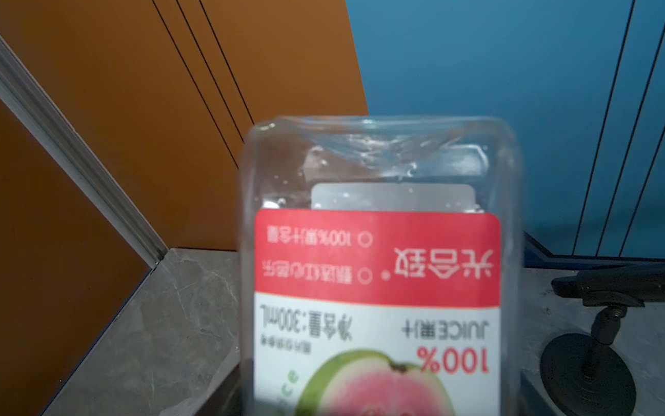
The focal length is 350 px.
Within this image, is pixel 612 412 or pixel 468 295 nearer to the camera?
pixel 468 295

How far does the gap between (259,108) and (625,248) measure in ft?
2.129

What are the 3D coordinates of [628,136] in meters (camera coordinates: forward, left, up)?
(0.413, -0.399, 0.090)

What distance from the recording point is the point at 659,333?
0.471 m

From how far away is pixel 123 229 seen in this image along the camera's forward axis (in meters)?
0.876

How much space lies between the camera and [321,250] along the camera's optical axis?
0.073 m

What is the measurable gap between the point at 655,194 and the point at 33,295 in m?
1.074

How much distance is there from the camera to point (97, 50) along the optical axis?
58.7 cm

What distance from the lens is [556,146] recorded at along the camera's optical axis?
45.5 centimetres

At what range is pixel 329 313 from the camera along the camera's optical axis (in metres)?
0.072

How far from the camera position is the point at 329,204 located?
7.4 cm

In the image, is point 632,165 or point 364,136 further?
point 632,165

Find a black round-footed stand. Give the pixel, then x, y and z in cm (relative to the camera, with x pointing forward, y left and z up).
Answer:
(587,380), at (45.0, -34.8, -22.0)

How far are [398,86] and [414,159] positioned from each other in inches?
17.13

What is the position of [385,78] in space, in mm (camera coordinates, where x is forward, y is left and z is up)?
(468, -75, 171)

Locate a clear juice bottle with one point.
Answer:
(377, 283)

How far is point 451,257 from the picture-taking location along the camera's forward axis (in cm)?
6.4

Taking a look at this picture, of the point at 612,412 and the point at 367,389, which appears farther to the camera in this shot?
the point at 612,412

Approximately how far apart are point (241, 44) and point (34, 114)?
0.456 metres
